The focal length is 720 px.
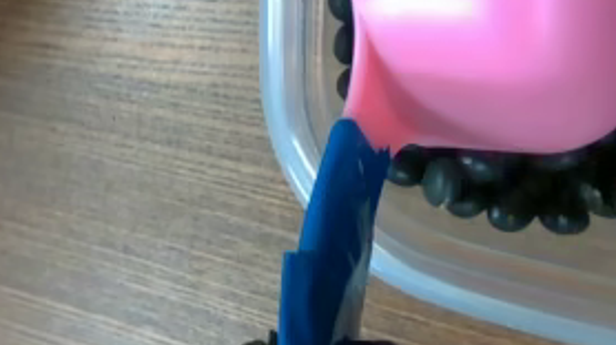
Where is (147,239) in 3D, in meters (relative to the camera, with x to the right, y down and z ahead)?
(-0.051, 0.021, 0.235)

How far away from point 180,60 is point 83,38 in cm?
3.6

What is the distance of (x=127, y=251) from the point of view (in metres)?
0.239

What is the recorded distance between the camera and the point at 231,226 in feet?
0.729

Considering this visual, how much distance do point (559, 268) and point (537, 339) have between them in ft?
0.247

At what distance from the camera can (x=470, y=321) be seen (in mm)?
200

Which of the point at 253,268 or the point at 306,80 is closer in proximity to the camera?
the point at 306,80

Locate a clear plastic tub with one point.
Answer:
[286,51]

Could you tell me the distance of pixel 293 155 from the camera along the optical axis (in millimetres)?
128

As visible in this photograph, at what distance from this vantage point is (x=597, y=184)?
129mm

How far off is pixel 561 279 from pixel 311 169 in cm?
4.7

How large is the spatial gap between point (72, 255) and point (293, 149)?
147 mm

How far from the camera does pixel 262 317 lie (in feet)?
0.740

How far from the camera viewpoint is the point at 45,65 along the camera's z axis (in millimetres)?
235

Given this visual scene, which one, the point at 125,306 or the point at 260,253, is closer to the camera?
the point at 260,253

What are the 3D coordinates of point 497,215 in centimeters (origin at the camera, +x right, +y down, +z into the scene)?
(3.5, 0.8, 13.2)

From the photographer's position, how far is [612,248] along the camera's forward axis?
13.7cm

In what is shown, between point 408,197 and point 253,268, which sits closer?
point 408,197
